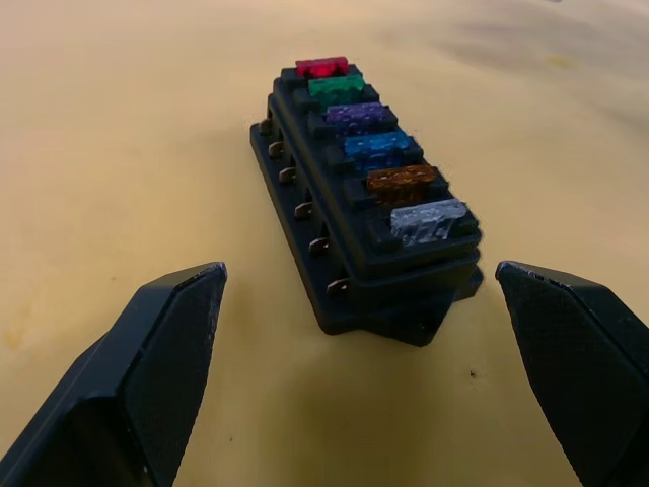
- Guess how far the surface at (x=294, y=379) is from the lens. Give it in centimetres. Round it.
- The depth is 11 centimetres.
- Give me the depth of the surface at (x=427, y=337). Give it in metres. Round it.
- About 0.11 metres.
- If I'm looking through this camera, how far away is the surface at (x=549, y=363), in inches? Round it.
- Approximately 3 inches.
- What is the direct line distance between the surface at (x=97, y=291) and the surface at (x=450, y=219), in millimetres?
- Straight line: 103 millimetres.
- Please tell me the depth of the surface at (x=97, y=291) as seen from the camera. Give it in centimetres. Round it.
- 12 centimetres or so.
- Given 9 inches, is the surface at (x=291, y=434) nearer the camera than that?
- Yes
